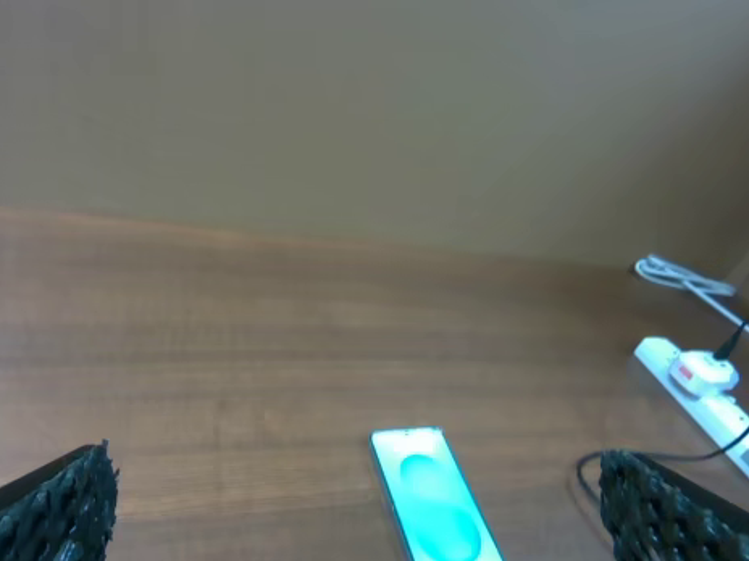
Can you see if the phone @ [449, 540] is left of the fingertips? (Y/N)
N.

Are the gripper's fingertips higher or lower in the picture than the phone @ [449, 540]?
Higher.

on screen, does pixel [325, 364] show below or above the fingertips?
Above.

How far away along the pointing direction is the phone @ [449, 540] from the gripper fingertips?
About 7.4 in.

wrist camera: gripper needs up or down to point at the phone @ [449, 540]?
Down.

